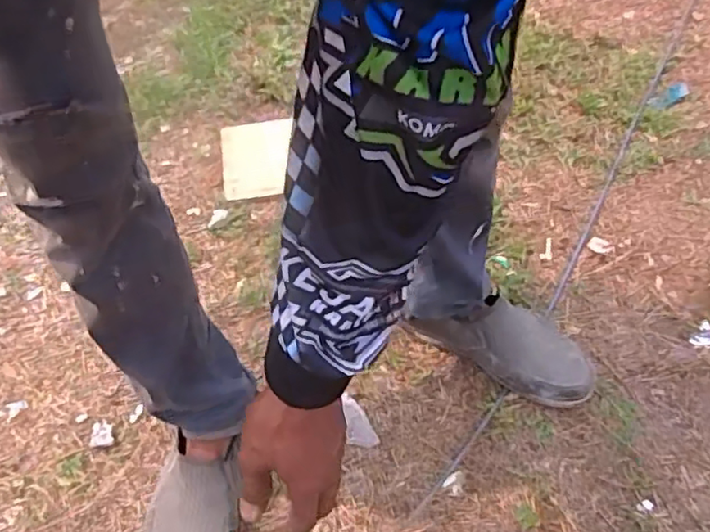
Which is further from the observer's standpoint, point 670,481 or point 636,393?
point 636,393

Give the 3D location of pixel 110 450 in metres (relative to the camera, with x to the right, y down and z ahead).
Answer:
(-0.298, 0.227, 0.760)

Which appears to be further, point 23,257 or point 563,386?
point 23,257

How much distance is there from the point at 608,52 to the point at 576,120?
21.7 centimetres

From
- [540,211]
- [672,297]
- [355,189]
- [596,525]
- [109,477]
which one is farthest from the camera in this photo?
[540,211]

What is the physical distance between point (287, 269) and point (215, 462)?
0.39 meters

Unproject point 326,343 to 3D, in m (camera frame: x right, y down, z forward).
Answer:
(-0.018, 0.049, 0.390)

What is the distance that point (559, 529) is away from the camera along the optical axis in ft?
2.20

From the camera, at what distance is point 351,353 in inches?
15.44

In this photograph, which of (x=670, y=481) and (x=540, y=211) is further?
(x=540, y=211)

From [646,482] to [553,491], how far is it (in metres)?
0.10

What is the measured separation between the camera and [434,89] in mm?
289

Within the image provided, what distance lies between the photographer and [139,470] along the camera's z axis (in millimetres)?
747

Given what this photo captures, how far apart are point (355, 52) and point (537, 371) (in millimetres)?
558

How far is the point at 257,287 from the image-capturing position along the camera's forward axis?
0.92m

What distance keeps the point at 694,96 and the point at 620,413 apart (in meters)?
0.70

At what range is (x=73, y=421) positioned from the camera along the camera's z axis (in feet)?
2.58

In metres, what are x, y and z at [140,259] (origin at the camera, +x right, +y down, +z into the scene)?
(-0.183, -0.003, 0.547)

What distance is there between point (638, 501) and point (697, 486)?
2.67 inches

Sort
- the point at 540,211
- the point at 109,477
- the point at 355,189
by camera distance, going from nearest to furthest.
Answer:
the point at 355,189, the point at 109,477, the point at 540,211

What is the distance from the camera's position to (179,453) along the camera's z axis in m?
0.69

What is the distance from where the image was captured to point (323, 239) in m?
0.36

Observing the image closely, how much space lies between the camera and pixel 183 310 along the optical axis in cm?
60.9
